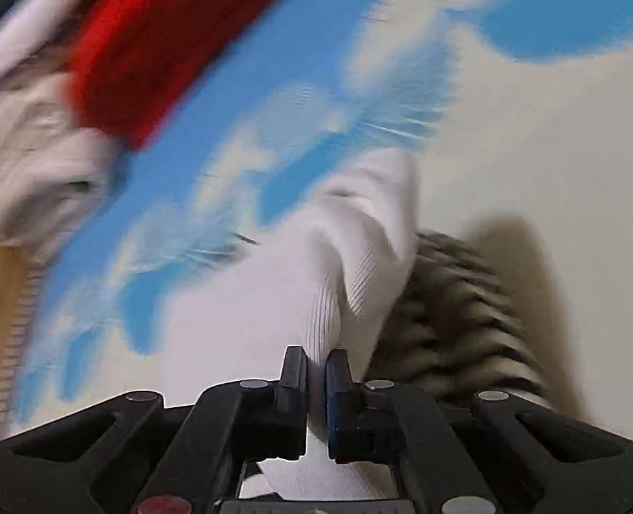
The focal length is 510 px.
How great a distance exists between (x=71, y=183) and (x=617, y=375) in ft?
3.871

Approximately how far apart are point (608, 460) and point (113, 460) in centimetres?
7.3

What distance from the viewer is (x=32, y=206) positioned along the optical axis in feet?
3.928

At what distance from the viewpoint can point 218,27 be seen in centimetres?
89.3

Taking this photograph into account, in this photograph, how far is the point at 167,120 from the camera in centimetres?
102.6

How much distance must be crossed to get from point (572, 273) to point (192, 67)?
89.5 cm

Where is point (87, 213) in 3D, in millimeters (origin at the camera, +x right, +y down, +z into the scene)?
(-566, -105, 1182)

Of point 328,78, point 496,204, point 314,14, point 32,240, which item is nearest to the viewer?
point 496,204

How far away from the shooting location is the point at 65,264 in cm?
118.9

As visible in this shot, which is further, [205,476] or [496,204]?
[496,204]

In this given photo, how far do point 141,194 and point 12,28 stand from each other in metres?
0.564

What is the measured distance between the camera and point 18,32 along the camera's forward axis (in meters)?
0.959

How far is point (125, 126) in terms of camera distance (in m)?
1.050

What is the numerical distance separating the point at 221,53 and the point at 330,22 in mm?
390

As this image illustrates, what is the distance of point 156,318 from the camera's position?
0.631 metres

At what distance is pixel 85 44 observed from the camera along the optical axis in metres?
0.925

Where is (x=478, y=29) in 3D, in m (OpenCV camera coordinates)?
(0.137, -0.192, 0.390)

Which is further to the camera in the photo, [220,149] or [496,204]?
[220,149]

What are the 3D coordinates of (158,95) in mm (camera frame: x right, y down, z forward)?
(-329, -335, 999)

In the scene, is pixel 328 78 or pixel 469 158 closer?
pixel 469 158

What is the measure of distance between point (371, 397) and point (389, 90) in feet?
1.317

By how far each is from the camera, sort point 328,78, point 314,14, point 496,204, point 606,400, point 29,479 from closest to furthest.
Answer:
point 29,479 < point 606,400 < point 496,204 < point 328,78 < point 314,14

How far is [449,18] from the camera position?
43.1 cm
